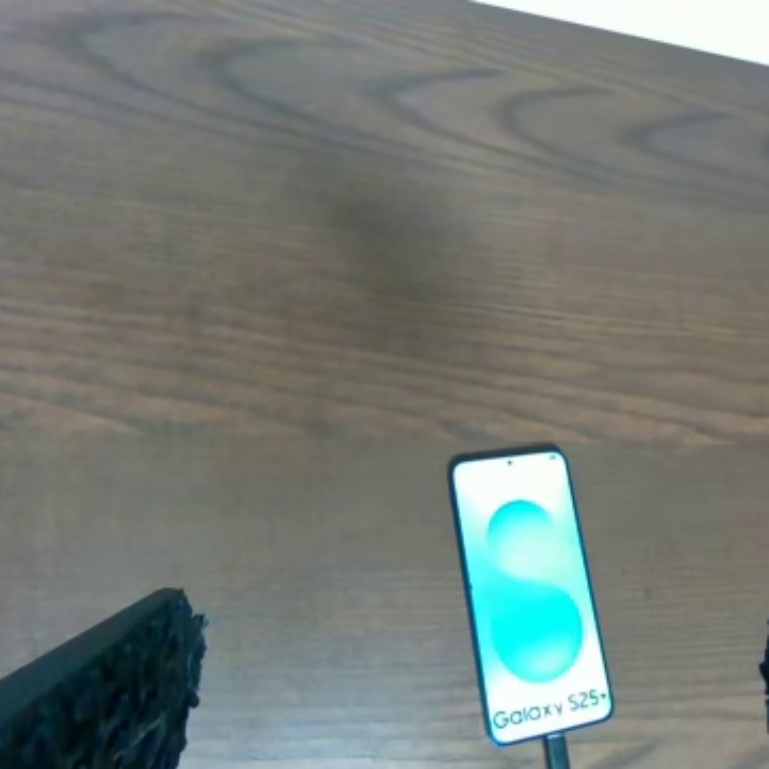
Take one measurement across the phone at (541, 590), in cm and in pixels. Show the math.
Physical size ≈ 7.5 cm
Edges: (468, 602), (591, 583)
Apparent size = √((591 − 468)² + (602 − 583)²) = 124 px
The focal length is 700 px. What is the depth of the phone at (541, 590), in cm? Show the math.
Distance = focal length × physical size / apparent size = 700 × 7.5 / 124 = 42.3 cm
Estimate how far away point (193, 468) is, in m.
0.373
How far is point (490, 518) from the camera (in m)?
0.407
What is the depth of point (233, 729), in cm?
34.1
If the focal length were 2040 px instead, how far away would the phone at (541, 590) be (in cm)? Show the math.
Distance = focal length × physical size / apparent size = 2040 × 7.5 / 124 = 123.4 cm
